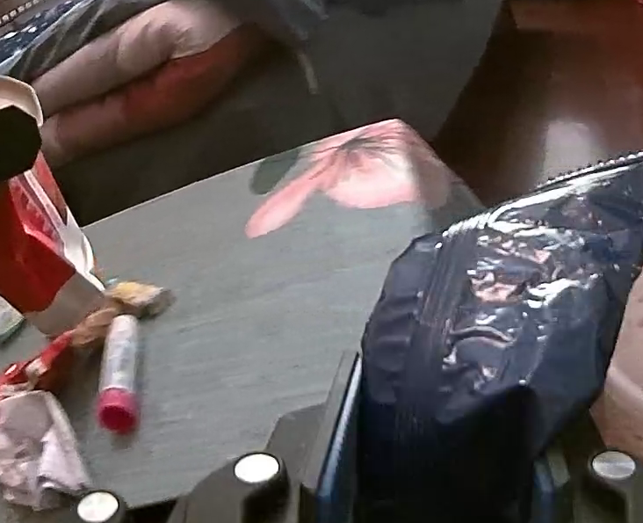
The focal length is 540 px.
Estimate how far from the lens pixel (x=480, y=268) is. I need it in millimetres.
105 mm
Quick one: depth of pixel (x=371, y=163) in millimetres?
437 mm
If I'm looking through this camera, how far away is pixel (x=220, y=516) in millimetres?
69 mm
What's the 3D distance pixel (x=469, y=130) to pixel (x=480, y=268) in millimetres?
1548 mm
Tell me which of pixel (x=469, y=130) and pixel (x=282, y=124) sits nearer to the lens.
pixel (x=282, y=124)
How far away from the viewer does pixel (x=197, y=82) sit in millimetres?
681 mm
